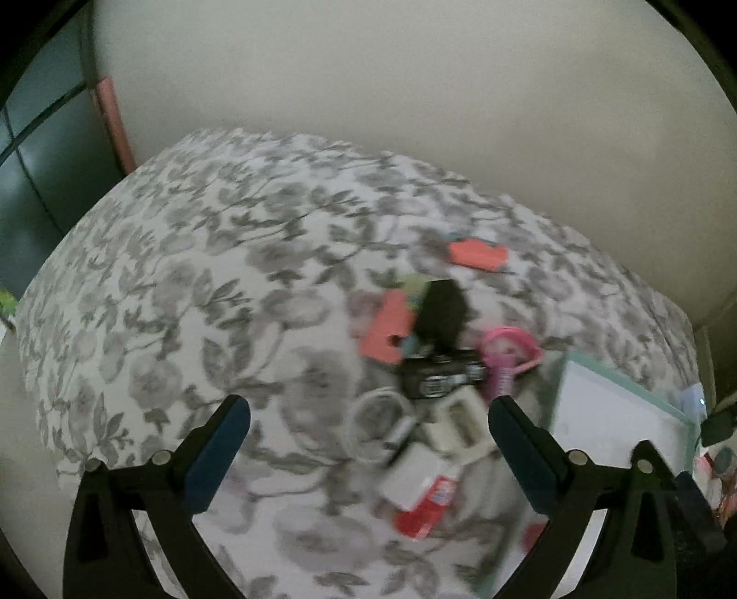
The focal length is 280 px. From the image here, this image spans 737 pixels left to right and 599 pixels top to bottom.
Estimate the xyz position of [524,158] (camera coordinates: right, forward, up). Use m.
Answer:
(0.253, 0.351, 0.255)

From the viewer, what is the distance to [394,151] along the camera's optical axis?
454 mm

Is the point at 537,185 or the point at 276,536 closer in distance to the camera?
the point at 276,536

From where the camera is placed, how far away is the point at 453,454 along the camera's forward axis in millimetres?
177

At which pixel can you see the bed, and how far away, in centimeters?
(193,258), 29.5 centimeters

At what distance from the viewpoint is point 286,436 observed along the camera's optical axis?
0.664 ft

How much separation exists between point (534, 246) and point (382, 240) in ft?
0.679

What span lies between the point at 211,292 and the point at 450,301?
0.238m

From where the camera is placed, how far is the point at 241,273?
0.282 meters

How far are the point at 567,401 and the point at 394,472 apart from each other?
0.608 ft

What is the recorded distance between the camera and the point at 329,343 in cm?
24.6

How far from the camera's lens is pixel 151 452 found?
17.8 cm

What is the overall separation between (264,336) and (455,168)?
41.2 cm

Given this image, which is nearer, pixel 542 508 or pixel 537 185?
pixel 542 508

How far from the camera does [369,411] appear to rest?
8.51 inches

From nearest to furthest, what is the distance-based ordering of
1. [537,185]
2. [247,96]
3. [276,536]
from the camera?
[276,536] → [537,185] → [247,96]

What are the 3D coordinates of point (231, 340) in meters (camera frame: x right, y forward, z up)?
(-0.126, 0.241, -0.022)

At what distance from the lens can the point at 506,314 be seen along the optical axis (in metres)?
0.264
